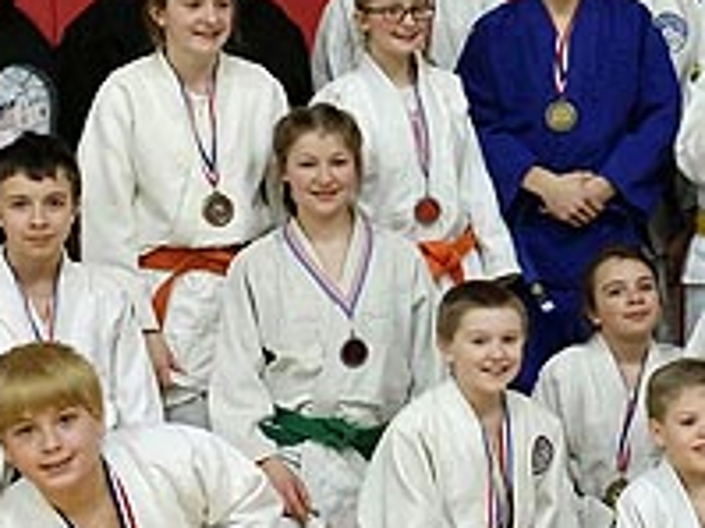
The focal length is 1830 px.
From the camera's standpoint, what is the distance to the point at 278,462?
4.18m

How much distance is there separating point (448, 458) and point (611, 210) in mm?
947

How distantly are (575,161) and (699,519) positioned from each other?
1144 mm

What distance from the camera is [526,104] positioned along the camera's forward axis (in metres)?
4.62

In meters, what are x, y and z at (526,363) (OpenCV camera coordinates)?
(0.45, 0.26, 4.74)

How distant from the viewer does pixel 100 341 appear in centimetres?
407

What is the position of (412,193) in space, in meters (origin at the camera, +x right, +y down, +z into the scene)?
(0.15, -0.17, 4.44)

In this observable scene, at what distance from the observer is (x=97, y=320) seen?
4.08 metres

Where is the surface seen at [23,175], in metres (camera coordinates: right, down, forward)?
(-0.69, -0.19, 4.01)

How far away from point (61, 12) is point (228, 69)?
203 cm

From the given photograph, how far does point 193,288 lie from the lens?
169 inches

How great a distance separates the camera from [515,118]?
183 inches

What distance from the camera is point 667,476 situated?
386 centimetres

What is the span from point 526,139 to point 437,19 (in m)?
0.63

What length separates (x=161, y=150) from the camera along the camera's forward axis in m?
4.25

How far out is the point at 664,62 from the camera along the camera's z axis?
461cm

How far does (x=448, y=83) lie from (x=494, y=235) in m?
0.39

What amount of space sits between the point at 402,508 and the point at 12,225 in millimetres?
1024
